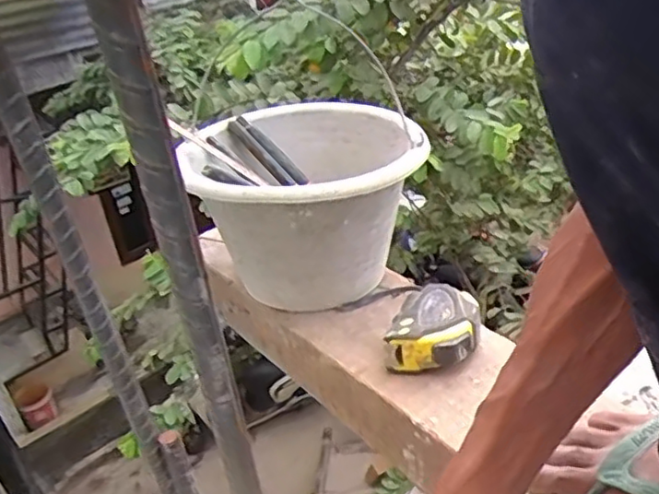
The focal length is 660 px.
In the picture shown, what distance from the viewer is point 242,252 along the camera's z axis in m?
0.658

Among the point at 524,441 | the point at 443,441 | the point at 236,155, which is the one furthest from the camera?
the point at 236,155

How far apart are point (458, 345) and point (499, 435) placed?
0.595 ft

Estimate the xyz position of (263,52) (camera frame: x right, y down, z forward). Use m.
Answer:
(-0.226, -0.666, 2.269)

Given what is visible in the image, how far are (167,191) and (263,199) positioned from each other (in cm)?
42.9

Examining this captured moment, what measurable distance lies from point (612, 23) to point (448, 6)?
2556 mm

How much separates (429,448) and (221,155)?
1.177 feet

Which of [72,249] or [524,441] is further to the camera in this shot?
[524,441]

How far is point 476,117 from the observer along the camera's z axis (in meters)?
2.475

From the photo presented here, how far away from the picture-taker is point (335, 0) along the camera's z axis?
2349 mm

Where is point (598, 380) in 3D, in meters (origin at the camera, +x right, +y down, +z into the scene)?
(0.167, 0.083, 0.400)

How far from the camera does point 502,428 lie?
39.4 centimetres

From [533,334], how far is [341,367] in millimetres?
260

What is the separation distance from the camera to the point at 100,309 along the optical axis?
12.00 inches

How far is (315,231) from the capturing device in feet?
2.018

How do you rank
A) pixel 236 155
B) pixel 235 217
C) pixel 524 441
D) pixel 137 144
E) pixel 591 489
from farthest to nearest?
pixel 236 155, pixel 235 217, pixel 591 489, pixel 524 441, pixel 137 144

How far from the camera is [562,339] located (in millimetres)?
389

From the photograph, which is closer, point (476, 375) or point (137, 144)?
point (137, 144)

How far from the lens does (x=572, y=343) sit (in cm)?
39.0

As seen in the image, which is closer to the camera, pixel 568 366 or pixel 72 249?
pixel 72 249

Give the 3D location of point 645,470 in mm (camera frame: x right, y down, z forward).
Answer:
(212, 150, 429)

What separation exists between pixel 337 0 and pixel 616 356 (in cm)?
218.6

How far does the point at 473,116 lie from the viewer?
2.420 m
